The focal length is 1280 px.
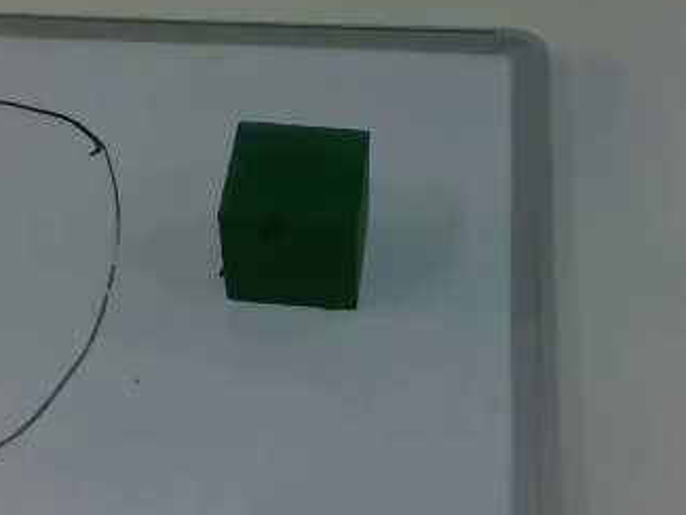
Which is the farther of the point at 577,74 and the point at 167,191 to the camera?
the point at 577,74

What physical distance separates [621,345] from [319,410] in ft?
0.377

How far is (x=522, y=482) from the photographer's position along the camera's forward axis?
1.420 feet

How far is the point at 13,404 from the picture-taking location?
18.09 inches

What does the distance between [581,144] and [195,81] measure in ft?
0.567

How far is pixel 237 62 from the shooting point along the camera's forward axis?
58.6 cm

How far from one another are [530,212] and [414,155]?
5.7 centimetres

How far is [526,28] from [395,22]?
61 millimetres

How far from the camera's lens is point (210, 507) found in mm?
429

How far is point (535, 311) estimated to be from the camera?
1.589ft

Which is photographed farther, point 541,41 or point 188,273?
point 541,41

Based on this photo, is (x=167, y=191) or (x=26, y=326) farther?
(x=167, y=191)

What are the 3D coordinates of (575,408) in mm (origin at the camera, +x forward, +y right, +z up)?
(457, 82, -54)

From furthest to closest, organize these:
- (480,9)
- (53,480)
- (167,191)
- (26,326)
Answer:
(480,9), (167,191), (26,326), (53,480)

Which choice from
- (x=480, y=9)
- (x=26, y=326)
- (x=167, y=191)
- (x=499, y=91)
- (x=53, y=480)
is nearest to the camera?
(x=53, y=480)

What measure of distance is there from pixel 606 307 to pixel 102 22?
0.277m

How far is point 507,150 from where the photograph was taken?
543 mm

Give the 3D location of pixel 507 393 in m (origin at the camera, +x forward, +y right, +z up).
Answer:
(0.458, 0.059, -0.049)

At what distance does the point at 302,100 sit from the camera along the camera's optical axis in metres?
0.567

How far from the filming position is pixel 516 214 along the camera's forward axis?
1.701ft

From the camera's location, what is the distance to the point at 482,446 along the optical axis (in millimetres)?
443

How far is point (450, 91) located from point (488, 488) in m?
0.204

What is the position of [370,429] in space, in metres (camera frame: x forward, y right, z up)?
(0.448, 0.010, -0.060)
